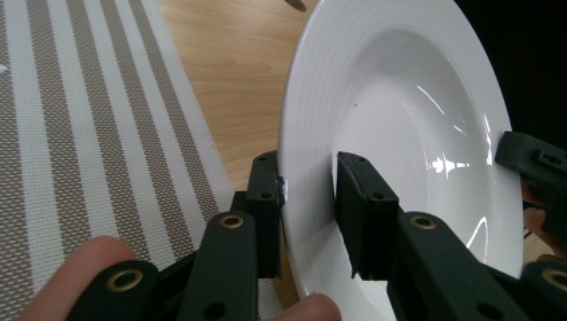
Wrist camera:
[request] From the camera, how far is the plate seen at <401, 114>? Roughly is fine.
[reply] 18 centimetres
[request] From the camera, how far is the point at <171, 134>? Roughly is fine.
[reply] 19 centimetres
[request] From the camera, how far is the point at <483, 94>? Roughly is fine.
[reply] 20 centimetres
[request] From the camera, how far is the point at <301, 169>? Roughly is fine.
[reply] 9 centimetres
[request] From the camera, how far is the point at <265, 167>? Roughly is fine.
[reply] 9 centimetres
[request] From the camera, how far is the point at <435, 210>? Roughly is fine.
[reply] 19 centimetres
